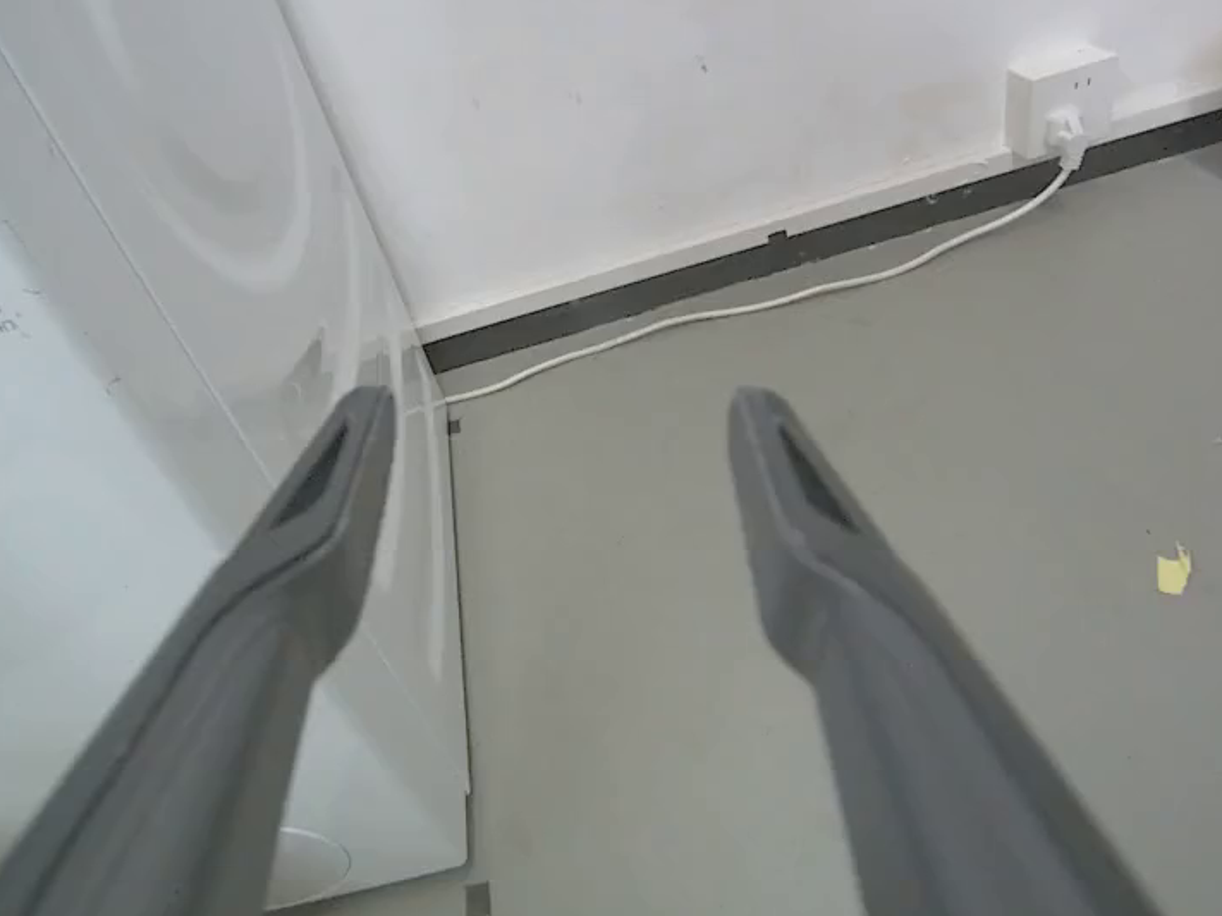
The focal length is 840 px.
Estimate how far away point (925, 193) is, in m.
0.873
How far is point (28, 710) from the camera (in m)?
0.367
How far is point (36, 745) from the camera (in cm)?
38.2
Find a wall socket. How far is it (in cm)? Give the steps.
Position in the image: (1064, 76)
Edges: (1006, 112), (1119, 89)
Apparent size = sqrt((1119 - 1006)^2 + (112 - 89)^2) = 115 px
True size: about 11.2 cm
Distance from the camera = focal length * true size / apparent size = 840 * 11.2 / 115 = 81.8 cm
